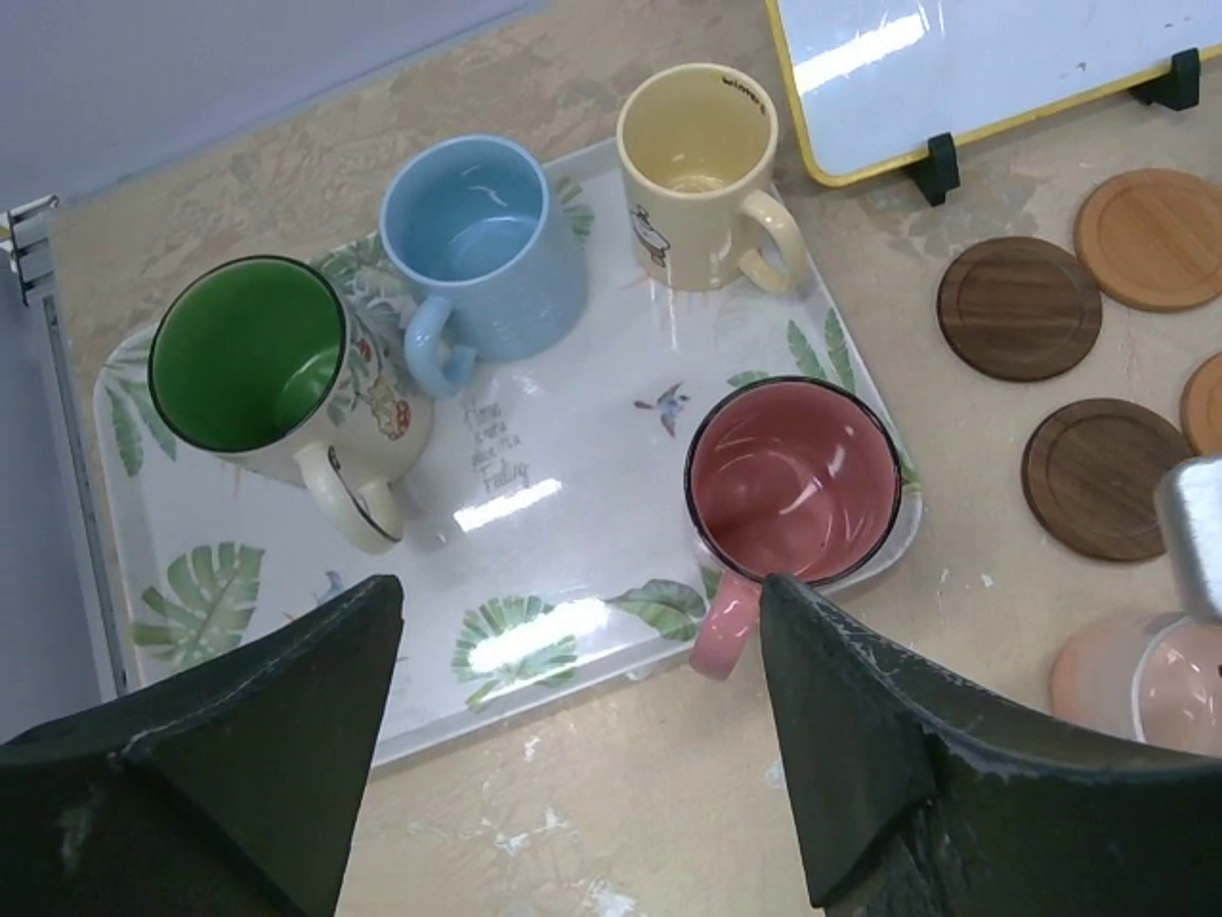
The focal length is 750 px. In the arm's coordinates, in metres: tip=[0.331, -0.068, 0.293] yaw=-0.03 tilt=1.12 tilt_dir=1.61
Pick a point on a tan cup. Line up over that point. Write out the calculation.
Tan cup: at (697, 132)
Spot straight below the gripper: (666, 648)
Error right in the image: about 0.027 m
Error up in the image: about 0.275 m
Image right, in the arm's axes = (cos(yaw), sin(yaw)) = (cos(-0.03), sin(-0.03)) = (1.000, -0.030)
Image up, in the arm's axes = (-sin(yaw), cos(yaw)) = (0.030, 1.000)
Move = error right * image right + error up * image up = 0.027 * (1.000, -0.030) + 0.275 * (0.030, 1.000) = (0.035, 0.274) m
New position = tip + move = (0.331, -0.068) + (0.035, 0.274) = (0.366, 0.206) m
Length of the move = sqrt(0.035^2 + 0.274^2) = 0.276 m
Lined up to begin with (within 0.02 m)? 0.276 >= 0.02, so no
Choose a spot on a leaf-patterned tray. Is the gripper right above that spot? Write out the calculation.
Leaf-patterned tray: at (554, 572)
Spot straight below the gripper: (666, 648)
Error right in the image: about -0.062 m
Error up in the image: about 0.042 m
Image right, in the arm's axes = (cos(yaw), sin(yaw)) = (cos(-0.03), sin(-0.03)) = (1.000, -0.030)
Image up, in the arm's axes = (-sin(yaw), cos(yaw)) = (0.030, 1.000)
Move = error right * image right + error up * image up = -0.062 * (1.000, -0.030) + 0.042 * (0.030, 1.000) = (-0.061, 0.044) m
New position = tip + move = (0.331, -0.068) + (-0.061, 0.044) = (0.270, -0.024) m
Length of the move = sqrt((-0.061)^2 + 0.044^2) = 0.075 m
Lined up (within 0.02 m)? 0.075 >= 0.02, so no
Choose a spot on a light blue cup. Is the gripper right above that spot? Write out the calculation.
Light blue cup: at (482, 239)
Spot straight below the gripper: (666, 648)
Error right in the image: about -0.110 m
Error up in the image: about 0.249 m
Image right, in the arm's axes = (cos(yaw), sin(yaw)) = (cos(-0.03), sin(-0.03)) = (1.000, -0.030)
Image up, in the arm's axes = (-sin(yaw), cos(yaw)) = (0.030, 1.000)
Move = error right * image right + error up * image up = -0.110 * (1.000, -0.030) + 0.249 * (0.030, 1.000) = (-0.103, 0.252) m
New position = tip + move = (0.331, -0.068) + (-0.103, 0.252) = (0.228, 0.184) m
Length of the move = sqrt((-0.103)^2 + 0.252^2) = 0.272 m
Lined up (within 0.02 m)? 0.272 >= 0.02, so no
